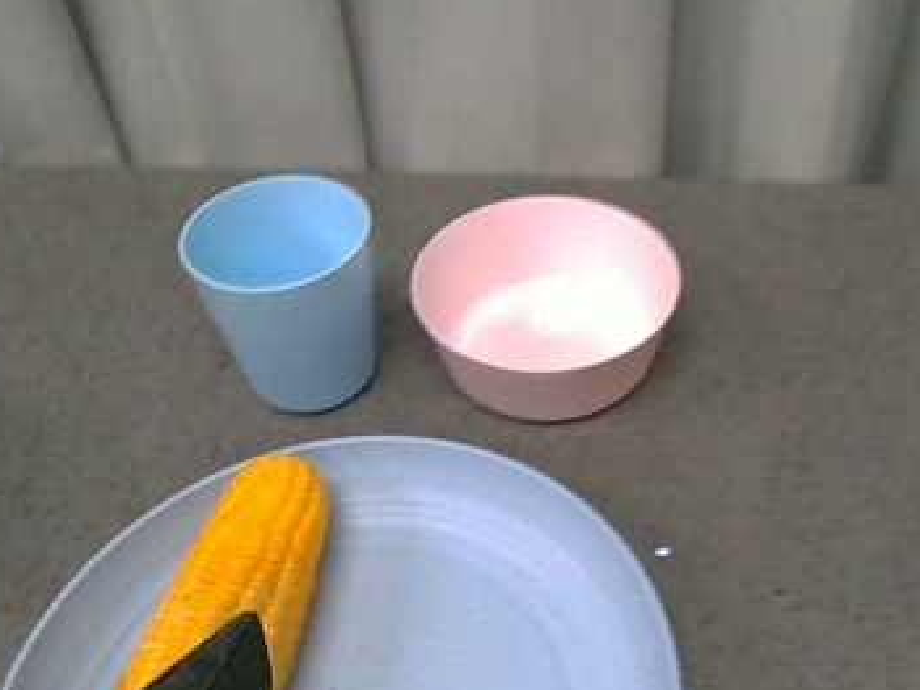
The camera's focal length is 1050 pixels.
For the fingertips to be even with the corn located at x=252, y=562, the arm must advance 204 millimeters.
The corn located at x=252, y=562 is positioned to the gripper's left.
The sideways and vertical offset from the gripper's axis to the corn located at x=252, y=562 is 124 millimeters left and 154 millimeters down.
